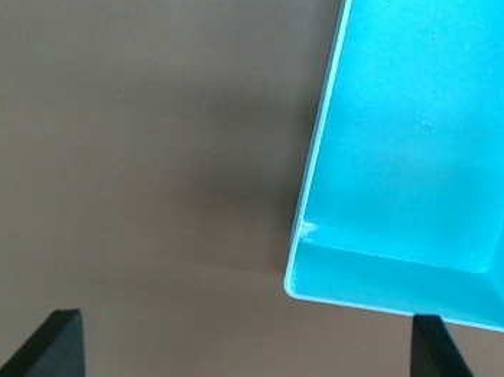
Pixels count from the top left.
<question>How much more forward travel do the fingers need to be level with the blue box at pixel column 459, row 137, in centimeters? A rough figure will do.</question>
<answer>41 cm</answer>
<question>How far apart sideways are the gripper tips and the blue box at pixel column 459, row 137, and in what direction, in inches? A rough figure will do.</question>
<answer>right: 7 in</answer>
